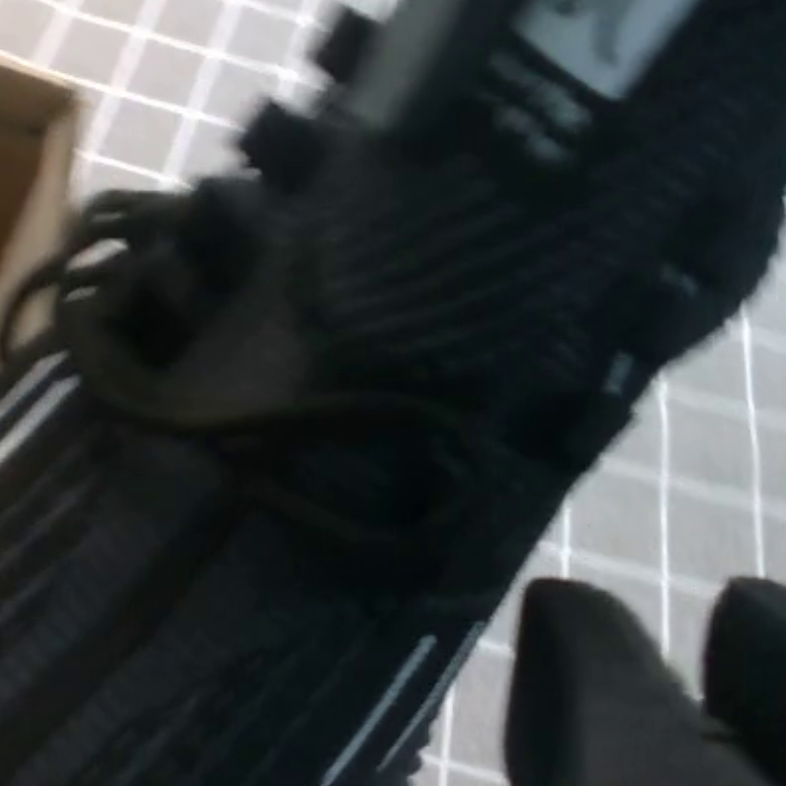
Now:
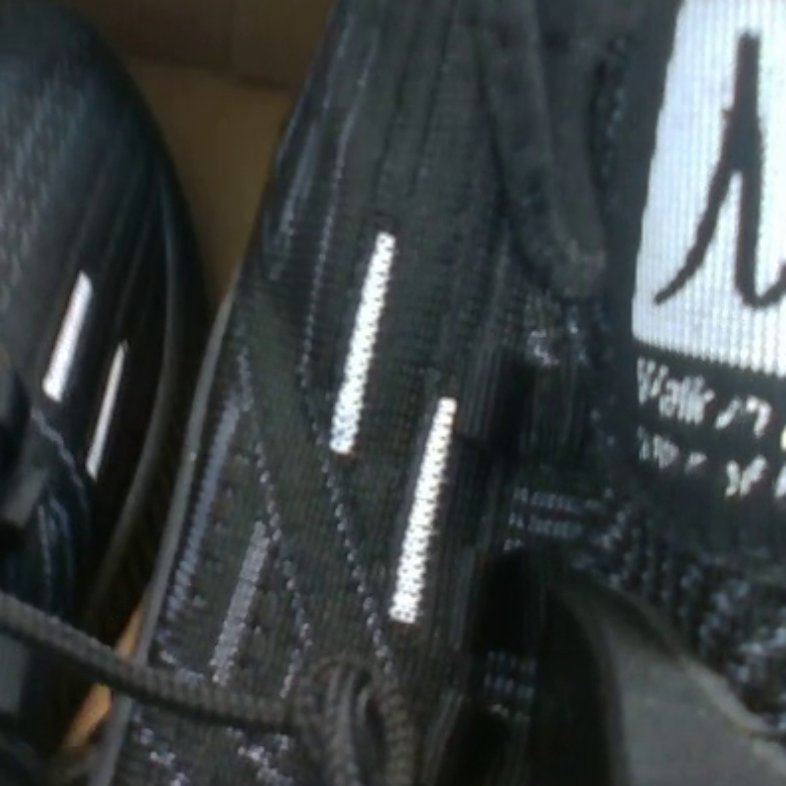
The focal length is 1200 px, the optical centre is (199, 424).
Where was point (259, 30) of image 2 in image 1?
out of view
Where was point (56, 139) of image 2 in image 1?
out of view
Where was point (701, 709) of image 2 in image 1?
on the gripper
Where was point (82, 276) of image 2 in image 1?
out of view
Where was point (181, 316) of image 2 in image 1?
out of view
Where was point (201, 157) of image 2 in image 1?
out of view
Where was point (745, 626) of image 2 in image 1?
on the gripper
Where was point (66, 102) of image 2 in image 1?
out of view
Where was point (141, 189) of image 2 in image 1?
out of view
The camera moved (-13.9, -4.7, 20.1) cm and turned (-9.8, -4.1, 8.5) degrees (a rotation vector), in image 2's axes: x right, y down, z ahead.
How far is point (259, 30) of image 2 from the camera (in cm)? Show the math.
Same point in image 1: out of view, so can't triangulate
Depth ~ 25.1 cm
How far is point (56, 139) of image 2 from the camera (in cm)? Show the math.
Same point in image 1: out of view, so can't triangulate
Depth ~ 20.2 cm
